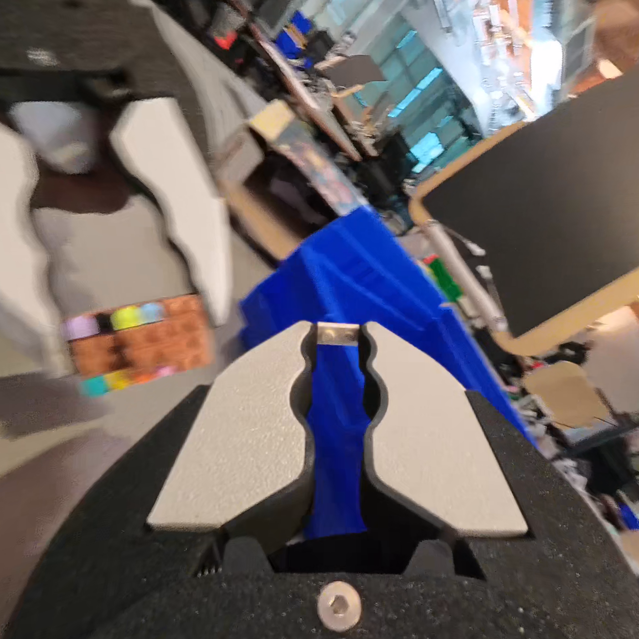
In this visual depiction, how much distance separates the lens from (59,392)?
192 millimetres

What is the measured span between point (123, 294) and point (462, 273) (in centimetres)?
48.9

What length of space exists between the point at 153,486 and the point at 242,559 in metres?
0.024

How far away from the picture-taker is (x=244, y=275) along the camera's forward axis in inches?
15.65

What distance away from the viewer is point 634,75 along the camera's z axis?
605mm

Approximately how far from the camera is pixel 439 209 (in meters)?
0.618

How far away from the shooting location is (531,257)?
1.844ft

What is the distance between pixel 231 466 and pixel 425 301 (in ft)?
1.299

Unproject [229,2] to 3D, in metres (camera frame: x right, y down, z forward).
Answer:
(-0.505, -1.834, 2.368)

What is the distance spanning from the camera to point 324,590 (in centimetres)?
4.8

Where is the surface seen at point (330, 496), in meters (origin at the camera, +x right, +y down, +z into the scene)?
(0.008, 0.112, 0.220)

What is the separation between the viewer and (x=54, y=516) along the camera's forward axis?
0.520 feet

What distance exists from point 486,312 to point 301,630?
22.95 inches

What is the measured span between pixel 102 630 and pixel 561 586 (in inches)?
2.57

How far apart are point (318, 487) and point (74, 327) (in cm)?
16.3

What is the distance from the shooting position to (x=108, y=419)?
201mm

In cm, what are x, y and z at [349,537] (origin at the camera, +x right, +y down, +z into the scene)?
(1.7, 11.9, 18.8)

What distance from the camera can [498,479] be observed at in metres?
0.068
